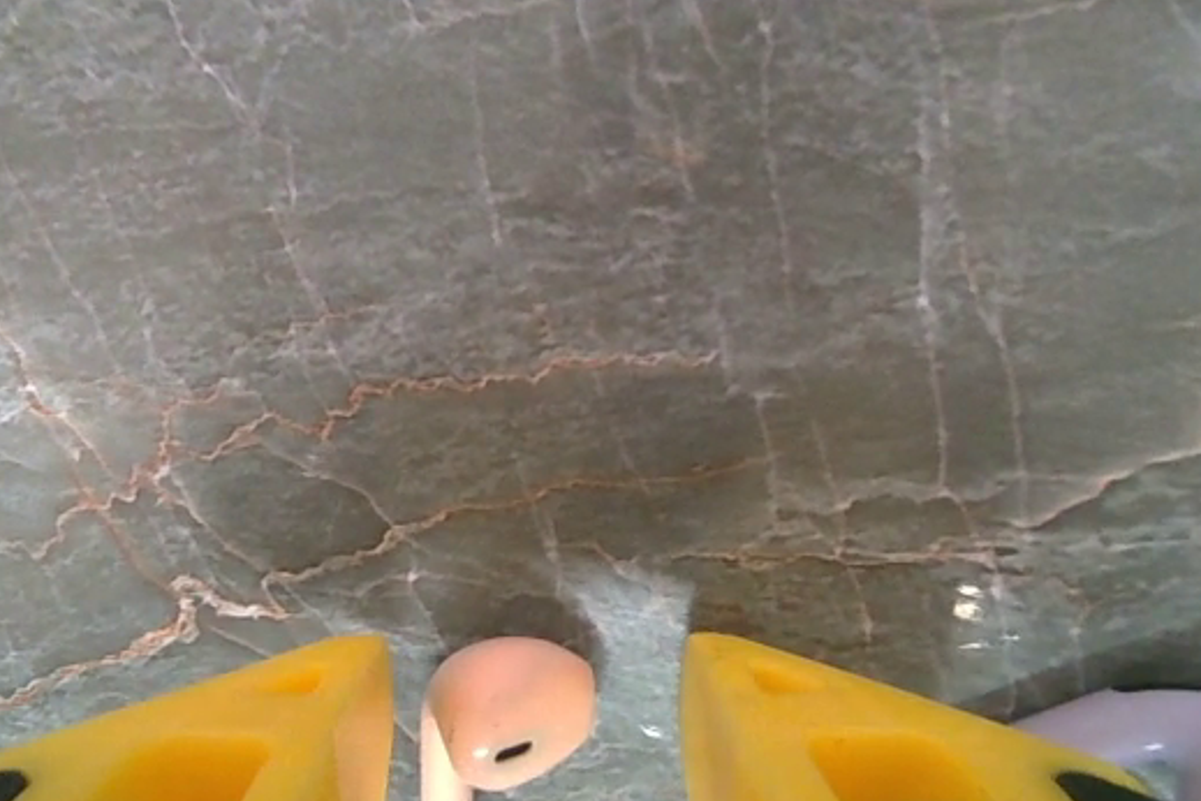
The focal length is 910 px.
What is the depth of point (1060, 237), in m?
0.07
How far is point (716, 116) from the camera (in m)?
0.08
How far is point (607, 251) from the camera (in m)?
0.08
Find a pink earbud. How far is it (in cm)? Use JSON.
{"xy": [510, 704], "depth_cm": 9.2}
